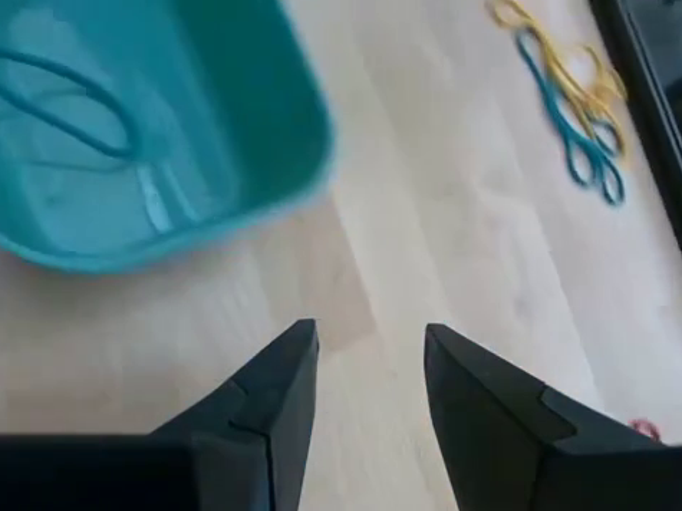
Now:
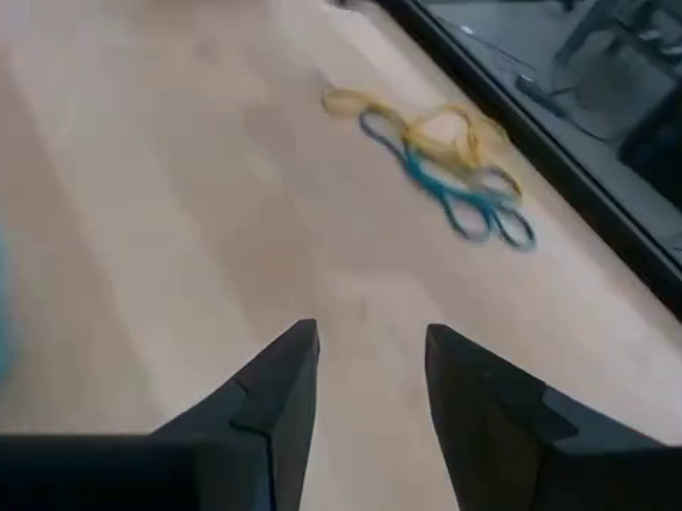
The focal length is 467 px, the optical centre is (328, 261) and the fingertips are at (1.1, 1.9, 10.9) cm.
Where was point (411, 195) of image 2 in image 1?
[544, 131]
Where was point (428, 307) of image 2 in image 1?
[540, 240]
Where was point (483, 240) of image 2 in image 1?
[587, 188]
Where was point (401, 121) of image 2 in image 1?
[549, 50]
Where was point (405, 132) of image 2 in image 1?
[550, 63]
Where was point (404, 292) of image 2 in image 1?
[525, 218]
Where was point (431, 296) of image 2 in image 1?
[543, 230]
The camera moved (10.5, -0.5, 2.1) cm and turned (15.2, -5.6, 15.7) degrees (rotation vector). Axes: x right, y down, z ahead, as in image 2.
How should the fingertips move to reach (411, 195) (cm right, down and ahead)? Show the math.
Same point in image 1: (544, 131)
Lens distortion: small
With the camera's turn undone = (544, 131) rotated by (-15.2, 5.6, -15.7) degrees = (561, 195)
Disparity in x = 561 - 411 = 150 px
Pixels from centre = 561 - 328 = 233 px
Depth = (focal length · move right - pixels from centre · move ahead) / disparity = (467 · 10.5 - 233 · 2.1) / 150 = (4903.5 - 489.3) / 150 = 4414.2 / 150 = 29.4 cm
Right of the camera = (x - centre x) · depth / focal length = (411 - 328) · 29.4 / 467 = 5.2 cm
Down from the camera = (y - centre y) · depth / focal length = (195 - 261) · 29.4 / 467 = -4.2 cm
Offset = (right, down, depth) - fingertips = (5.2, -4.2, 29.4) - (1.1, 1.9, 10.9) = (4.1, -6.1, 18.5) cm
If I closed now, would that point be between the fingertips? no
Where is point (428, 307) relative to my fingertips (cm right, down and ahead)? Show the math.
Same point in image 1: (540, 240)
Lens distortion: small
With the camera's turn undone = (540, 240) rotated by (-15.2, 5.6, -15.7) degrees = (602, 299)
Disparity in x = 602 - 428 = 174 px
Pixels from centre = 602 - 328 = 274 px
Depth = (focal length · move right - pixels from centre · move ahead) / disparity = (467 · 10.5 - 274 · 2.1) / 174 = (4903.5 - 575.4) / 174 = 4328.1 / 174 = 24.9 cm
Right of the camera = (x - centre x) · depth / focal length = (428 - 328) · 24.9 / 467 = 5.3 cm
Down from the camera = (y - centre y) · depth / focal length = (307 - 261) · 24.9 / 467 = 2.5 cm
Offset = (right, down, depth) - fingertips = (5.3, 2.5, 24.9) - (1.1, 1.9, 10.9) = (4.2, 0.6, 14.0) cm
If I closed now, would that point be between the fingertips? no
